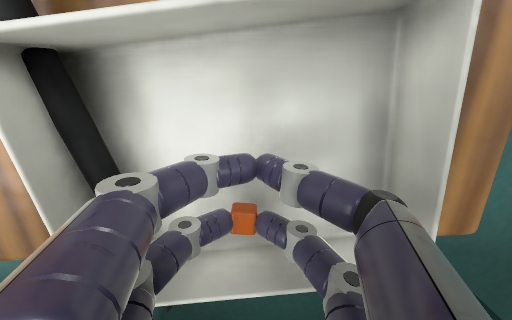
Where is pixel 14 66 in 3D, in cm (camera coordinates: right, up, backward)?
(-17.8, 6.9, -15.8)

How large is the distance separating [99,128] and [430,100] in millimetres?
295

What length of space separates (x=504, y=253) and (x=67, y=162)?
2.179 metres

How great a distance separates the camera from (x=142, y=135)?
217 millimetres

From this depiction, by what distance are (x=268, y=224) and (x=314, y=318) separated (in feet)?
5.783

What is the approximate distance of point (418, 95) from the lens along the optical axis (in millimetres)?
176

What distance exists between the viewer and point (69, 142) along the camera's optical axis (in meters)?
0.187

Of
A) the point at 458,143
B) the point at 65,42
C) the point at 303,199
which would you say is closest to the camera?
the point at 303,199

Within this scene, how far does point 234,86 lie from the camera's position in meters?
0.203

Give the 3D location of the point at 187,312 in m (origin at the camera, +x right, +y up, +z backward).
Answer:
(-0.477, -1.063, -1.494)

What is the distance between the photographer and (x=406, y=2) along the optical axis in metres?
0.165

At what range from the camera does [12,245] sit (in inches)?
10.55

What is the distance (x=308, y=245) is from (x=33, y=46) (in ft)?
0.844

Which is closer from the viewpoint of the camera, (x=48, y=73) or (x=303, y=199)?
(x=303, y=199)

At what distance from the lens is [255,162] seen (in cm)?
17.3

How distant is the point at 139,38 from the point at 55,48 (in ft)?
0.226

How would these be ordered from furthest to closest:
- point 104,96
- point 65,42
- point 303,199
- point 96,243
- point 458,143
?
point 458,143, point 104,96, point 65,42, point 303,199, point 96,243

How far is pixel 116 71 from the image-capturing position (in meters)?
0.197

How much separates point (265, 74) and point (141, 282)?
0.184m

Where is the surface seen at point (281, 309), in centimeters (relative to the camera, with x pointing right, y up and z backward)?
(17.8, -104.3, -149.6)

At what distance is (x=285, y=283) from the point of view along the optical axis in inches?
8.08

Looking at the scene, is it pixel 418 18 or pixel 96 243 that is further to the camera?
pixel 418 18

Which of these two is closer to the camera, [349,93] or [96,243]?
[96,243]
